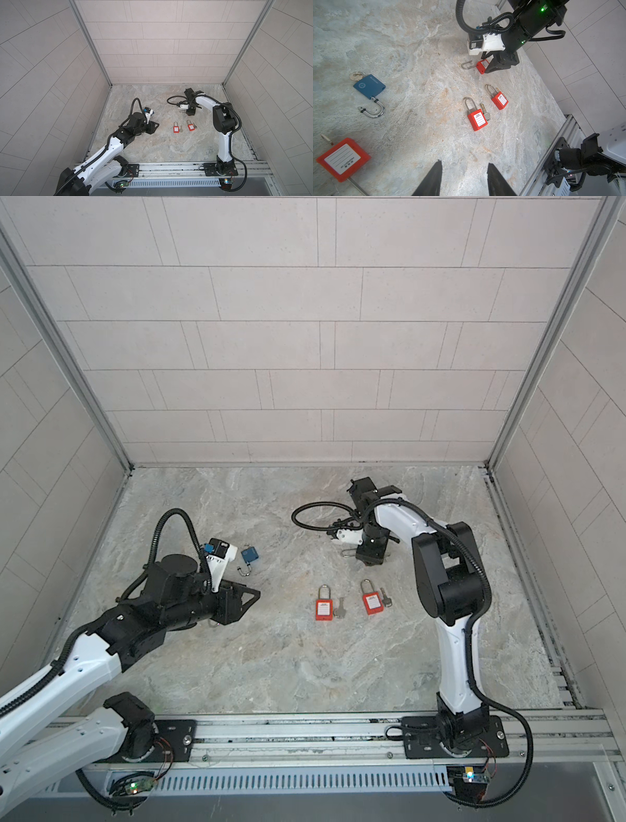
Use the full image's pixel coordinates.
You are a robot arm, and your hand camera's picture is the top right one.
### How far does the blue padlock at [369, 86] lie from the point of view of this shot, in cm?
21.4

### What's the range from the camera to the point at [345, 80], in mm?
212

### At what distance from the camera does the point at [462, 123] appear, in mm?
290

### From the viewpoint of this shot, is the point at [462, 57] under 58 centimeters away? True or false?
true

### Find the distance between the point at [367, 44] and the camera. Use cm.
25.4

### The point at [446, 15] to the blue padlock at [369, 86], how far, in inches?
14.5

